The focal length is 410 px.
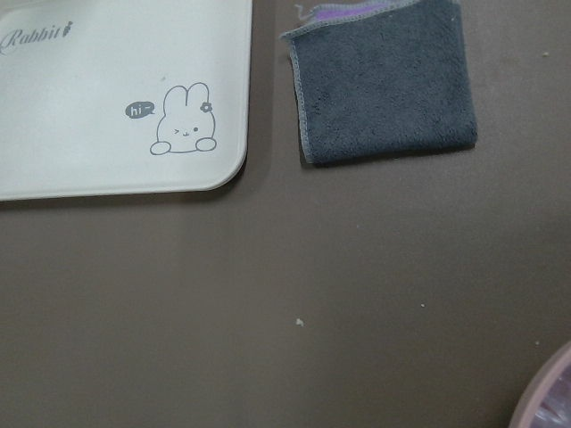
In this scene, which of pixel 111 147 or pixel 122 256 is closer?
pixel 122 256

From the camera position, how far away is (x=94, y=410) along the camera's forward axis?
315 mm

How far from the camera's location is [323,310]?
0.29 m

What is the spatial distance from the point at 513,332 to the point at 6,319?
1.294 ft

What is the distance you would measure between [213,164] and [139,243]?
89mm

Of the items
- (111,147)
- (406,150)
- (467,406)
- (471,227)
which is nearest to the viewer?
(467,406)

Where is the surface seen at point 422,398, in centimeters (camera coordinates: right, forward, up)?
(8.7, 26.4, -11.9)

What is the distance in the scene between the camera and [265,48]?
13.81 inches

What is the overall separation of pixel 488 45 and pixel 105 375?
383 mm

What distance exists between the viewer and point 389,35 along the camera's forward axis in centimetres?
31.6

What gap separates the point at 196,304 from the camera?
0.31 meters

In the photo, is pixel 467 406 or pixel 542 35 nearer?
pixel 467 406

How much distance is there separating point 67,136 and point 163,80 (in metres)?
0.10

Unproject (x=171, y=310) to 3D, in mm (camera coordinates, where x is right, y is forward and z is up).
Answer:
(-88, 318, -76)

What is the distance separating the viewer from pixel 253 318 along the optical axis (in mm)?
302

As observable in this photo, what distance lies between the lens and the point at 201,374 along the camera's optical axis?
302 mm

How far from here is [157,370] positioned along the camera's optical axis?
310 mm

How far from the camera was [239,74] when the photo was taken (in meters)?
0.35

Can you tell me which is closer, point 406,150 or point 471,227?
point 471,227

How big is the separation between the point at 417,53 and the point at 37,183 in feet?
1.12

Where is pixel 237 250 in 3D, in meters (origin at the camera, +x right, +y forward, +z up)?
(-0.037, 0.316, -0.029)

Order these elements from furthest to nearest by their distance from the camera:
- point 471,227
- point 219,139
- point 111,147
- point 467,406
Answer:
point 111,147 > point 219,139 > point 471,227 > point 467,406

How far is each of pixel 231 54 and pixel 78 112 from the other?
154 millimetres
